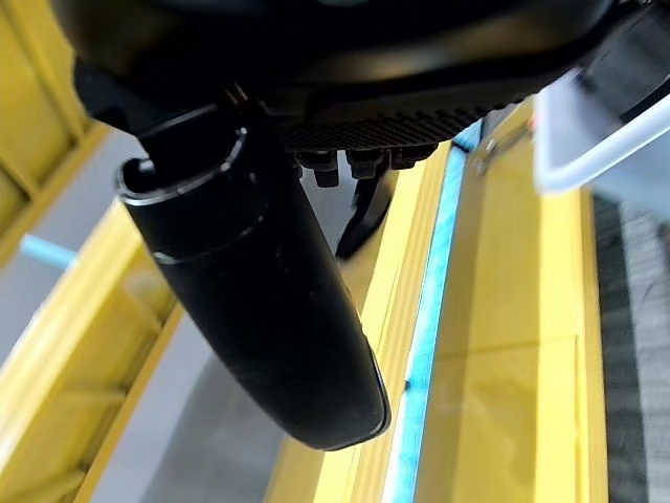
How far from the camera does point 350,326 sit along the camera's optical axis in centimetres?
7.9

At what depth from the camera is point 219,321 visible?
0.211 ft

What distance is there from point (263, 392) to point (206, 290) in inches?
1.23

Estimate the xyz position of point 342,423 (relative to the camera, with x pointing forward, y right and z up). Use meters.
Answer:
(0.093, 0.003, -0.048)

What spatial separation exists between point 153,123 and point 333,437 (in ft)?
0.302

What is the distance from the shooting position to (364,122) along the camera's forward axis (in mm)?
63

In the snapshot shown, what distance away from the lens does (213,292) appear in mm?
61

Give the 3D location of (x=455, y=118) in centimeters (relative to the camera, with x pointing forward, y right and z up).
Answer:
(6.2, 2.4, 2.8)

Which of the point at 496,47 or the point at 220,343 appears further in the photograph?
the point at 220,343

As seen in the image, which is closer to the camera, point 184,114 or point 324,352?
point 184,114

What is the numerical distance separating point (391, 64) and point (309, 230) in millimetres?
33

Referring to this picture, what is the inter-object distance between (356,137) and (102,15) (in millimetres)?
46

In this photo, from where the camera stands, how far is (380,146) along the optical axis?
75mm

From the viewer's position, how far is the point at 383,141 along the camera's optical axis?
7.2 centimetres

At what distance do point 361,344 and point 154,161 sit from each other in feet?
0.208

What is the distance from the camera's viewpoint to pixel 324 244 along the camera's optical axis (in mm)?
72

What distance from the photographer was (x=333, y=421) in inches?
3.56

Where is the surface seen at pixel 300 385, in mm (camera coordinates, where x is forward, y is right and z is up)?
(77, -8, -30)

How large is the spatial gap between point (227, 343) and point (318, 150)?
0.049 metres

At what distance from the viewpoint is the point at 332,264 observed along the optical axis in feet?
0.243
